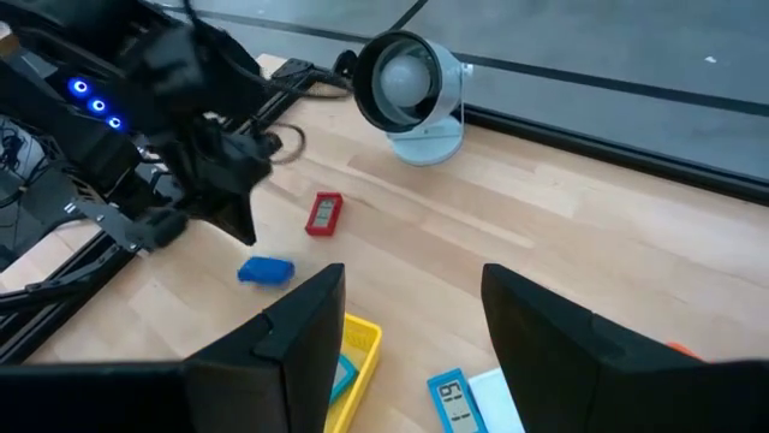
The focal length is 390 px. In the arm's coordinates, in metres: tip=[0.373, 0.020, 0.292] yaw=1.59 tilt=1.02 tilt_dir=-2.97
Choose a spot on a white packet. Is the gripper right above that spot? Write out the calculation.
White packet: at (498, 403)
Spot straight below the gripper: below the picture
Offset right in the picture ≈ 0.020 m
Offset up in the picture ≈ 0.022 m
Picture right, in the arm's axes = (cos(yaw), sin(yaw)) = (cos(1.59), sin(1.59)) = (-0.019, 1.000)
Picture up, in the arm's axes = (-sin(yaw), cos(yaw)) = (-1.000, -0.019)
Move = offset right × picture right + offset up × picture up = 0.020 × (-0.019, 1.000) + 0.022 × (-1.000, -0.019) = (-0.022, 0.020) m
New position = tip + move = (0.373, 0.020) + (-0.022, 0.020) = (0.351, 0.040) m
Distance to move = √((-0.022)² + 0.020²) = 0.030 m
Lined up (within 0.02 m)? 0.030 ≥ 0.02, so no
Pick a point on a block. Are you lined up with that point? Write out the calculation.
Block: at (264, 271)
Spot straight below the gripper: below the picture
Offset right in the picture ≈ -0.232 m
Offset up in the picture ≈ 0.178 m
Picture right, in the arm's axes = (cos(yaw), sin(yaw)) = (cos(1.59), sin(1.59)) = (-0.019, 1.000)
Picture up, in the arm's axes = (-sin(yaw), cos(yaw)) = (-1.000, -0.019)
Move = offset right × picture right + offset up × picture up = -0.232 × (-0.019, 1.000) + 0.178 × (-1.000, -0.019) = (-0.174, -0.235) m
New position = tip + move = (0.373, 0.020) + (-0.174, -0.235) = (0.199, -0.215) m
Distance to move = √((-0.174)² + (-0.235)²) = 0.292 m
Lined up (within 0.02 m)? 0.292 ≥ 0.02, so no
